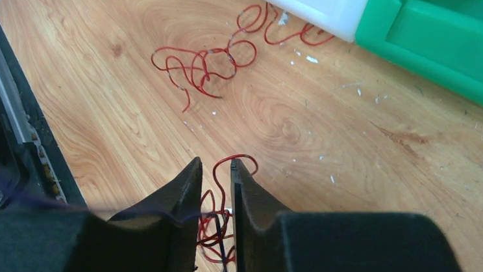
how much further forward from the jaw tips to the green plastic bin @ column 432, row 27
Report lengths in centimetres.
approx. 2.8cm

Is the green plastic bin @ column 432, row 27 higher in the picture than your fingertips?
yes

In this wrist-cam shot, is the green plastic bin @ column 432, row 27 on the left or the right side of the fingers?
right

